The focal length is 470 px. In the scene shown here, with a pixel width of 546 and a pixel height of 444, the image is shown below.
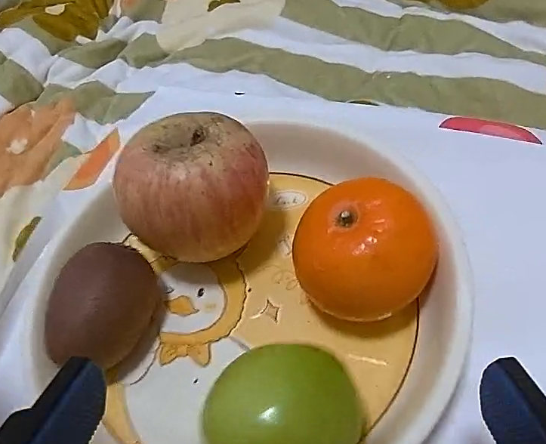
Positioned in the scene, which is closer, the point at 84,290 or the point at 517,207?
the point at 84,290

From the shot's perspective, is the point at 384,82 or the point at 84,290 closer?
the point at 84,290

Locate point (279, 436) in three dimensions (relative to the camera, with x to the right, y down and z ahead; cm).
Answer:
(0.2, 6.6, 13.1)

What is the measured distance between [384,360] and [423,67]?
1.659 feet

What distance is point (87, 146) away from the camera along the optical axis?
2.165 ft

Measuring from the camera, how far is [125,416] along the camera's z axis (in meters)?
0.189

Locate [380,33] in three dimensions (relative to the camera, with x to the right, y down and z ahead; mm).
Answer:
(160, -283, 641)

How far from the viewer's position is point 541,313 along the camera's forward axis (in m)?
0.181

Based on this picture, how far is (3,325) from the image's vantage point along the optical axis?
0.771 feet

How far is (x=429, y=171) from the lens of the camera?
0.242 m

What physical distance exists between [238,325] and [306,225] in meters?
0.060

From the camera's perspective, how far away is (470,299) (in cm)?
15.9

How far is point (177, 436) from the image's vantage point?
17.9 centimetres

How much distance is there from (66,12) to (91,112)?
0.340 metres

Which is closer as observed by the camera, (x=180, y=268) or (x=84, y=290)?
(x=84, y=290)

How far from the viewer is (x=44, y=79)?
0.785 m

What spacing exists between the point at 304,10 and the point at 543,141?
1.721 feet

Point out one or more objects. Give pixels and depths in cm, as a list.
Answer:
- flowery striped blanket (437, 33): 60.9 cm
